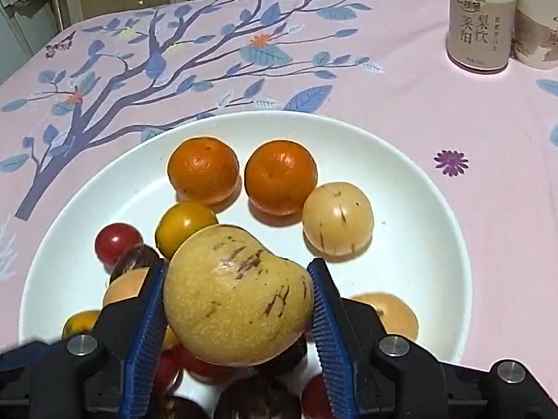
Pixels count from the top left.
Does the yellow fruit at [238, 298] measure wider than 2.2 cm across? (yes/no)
yes
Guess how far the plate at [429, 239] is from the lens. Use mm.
205 mm
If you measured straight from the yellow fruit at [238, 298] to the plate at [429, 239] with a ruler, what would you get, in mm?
150 mm
